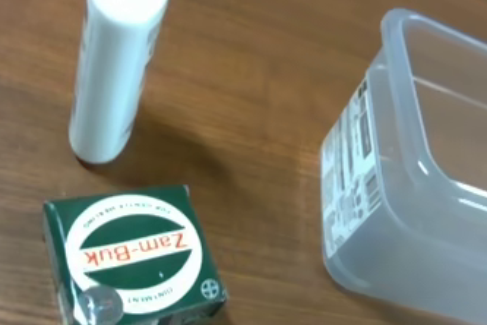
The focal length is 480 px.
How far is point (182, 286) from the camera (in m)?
0.193
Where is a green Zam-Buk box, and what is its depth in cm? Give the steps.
Location: (138, 280)
Edge pixels: (56, 281), (208, 251)
Span in pixels = √((208 - 56)² + (281 - 251)²) = 155 px
Actual span ≈ 6.1 cm
Depth = focal length × actual span / span in pixels = 480 × 6.1 / 155 = 18.9 cm
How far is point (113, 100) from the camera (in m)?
0.208
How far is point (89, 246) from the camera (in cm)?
18.8
